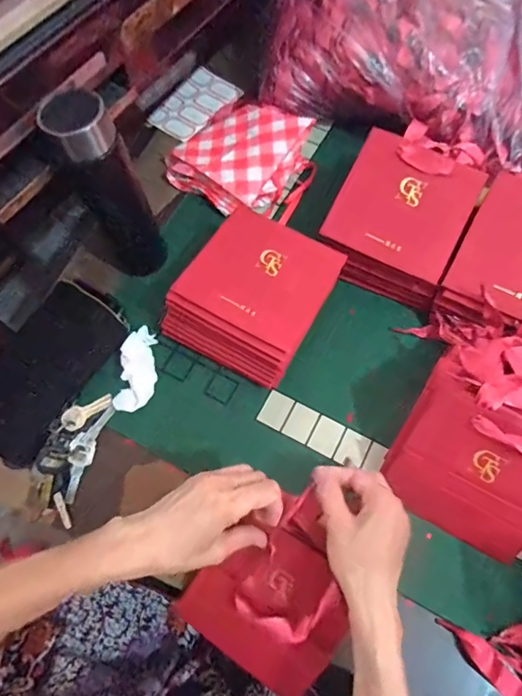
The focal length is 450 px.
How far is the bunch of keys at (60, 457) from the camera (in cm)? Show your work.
Edges: (111, 395), (63, 525)
Real size ≈ 14.6 cm
Apparent size = √((111 − 63)² + (525 − 395)²) = 139 px
Distance = focal length × real size / apparent size = 450 × 14.6 / 139 = 47.3 cm
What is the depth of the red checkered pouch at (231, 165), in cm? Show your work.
Edges: (165, 161), (308, 161)
Real size ≈ 19.1 cm
Apparent size = 308 − 165 = 143 px
Distance = focal length × real size / apparent size = 450 × 19.1 / 143 = 60.1 cm
